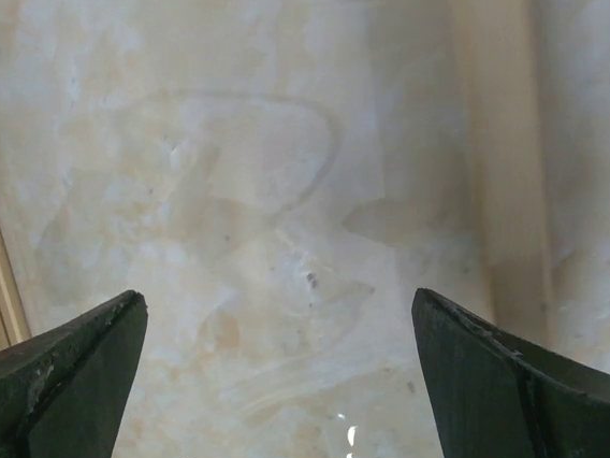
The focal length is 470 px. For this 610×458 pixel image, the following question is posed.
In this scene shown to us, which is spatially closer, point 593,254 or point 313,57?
point 593,254

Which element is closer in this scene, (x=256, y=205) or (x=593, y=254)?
(x=593, y=254)

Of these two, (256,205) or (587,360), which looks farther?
(256,205)

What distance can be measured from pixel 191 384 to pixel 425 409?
0.407 ft

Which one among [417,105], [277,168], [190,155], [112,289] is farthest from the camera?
[112,289]

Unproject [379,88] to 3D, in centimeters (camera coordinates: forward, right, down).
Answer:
(16.0, 2.5, -4.8)

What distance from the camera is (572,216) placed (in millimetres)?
140

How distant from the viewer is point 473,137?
149 millimetres

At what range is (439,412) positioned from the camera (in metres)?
0.125

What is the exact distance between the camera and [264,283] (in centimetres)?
20.3

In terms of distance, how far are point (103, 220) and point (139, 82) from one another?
0.079m

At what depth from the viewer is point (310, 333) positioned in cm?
19.7

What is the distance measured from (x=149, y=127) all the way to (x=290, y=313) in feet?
0.353

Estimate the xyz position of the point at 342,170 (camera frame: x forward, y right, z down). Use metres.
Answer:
(0.173, 0.014, -0.022)

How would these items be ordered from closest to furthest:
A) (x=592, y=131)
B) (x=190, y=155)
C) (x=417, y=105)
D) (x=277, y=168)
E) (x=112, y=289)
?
(x=592, y=131) → (x=417, y=105) → (x=277, y=168) → (x=190, y=155) → (x=112, y=289)

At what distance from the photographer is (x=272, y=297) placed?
7.96 inches

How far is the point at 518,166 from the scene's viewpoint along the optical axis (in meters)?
0.145

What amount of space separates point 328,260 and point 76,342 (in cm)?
10.5

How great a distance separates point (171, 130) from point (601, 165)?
165mm

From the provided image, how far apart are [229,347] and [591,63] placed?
18.0 centimetres

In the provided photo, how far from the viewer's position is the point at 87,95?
23.0 cm

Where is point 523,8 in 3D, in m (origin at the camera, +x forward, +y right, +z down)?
(0.135, 0.063, -0.063)

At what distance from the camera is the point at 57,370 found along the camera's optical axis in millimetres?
89
